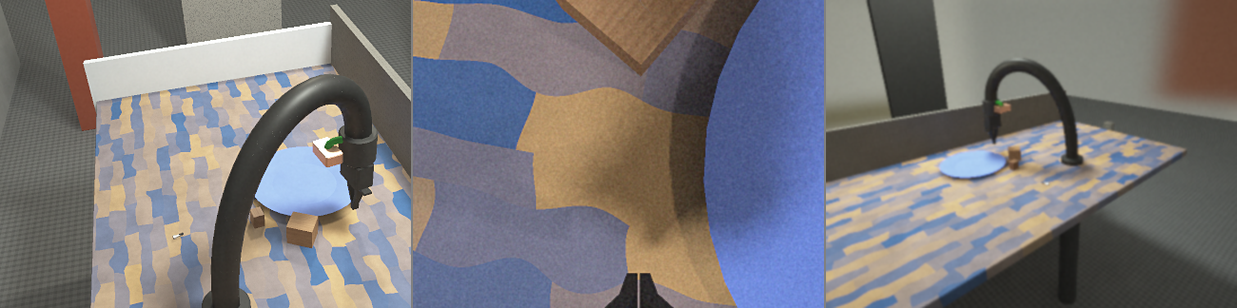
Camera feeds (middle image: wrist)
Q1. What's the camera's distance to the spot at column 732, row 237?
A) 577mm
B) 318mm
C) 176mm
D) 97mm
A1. C

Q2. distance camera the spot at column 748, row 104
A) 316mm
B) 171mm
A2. B

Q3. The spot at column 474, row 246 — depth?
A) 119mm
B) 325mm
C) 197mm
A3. C

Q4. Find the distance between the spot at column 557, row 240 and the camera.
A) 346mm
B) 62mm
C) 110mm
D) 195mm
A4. D

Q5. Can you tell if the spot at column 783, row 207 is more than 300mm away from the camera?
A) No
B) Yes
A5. A

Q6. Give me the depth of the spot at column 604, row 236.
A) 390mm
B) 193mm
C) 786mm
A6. B

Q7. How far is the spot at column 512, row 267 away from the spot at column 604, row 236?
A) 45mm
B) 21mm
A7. A

